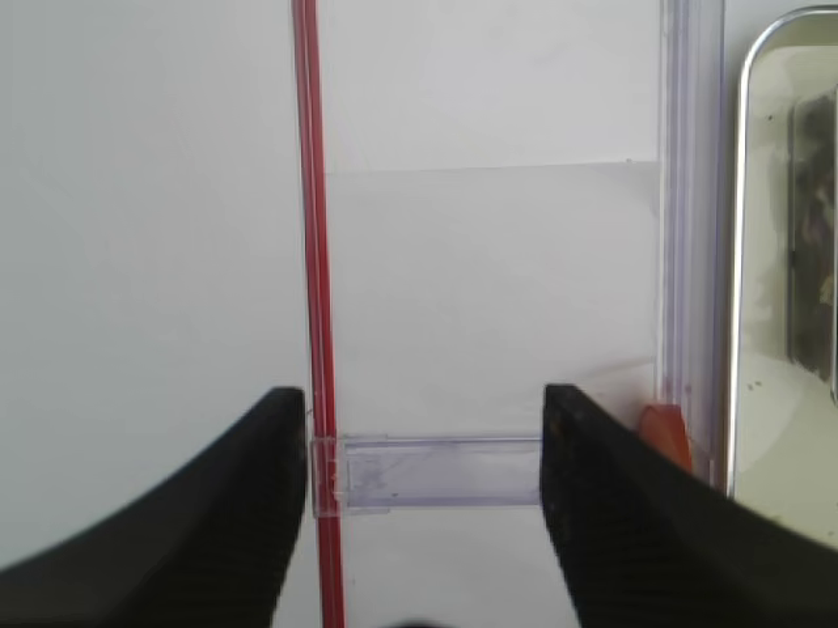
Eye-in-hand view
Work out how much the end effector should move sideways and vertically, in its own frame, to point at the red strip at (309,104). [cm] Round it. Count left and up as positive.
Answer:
(5, 4)
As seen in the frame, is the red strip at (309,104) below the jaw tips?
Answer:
no
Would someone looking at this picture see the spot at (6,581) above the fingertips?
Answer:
no
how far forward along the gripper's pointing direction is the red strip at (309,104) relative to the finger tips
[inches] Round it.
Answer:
8
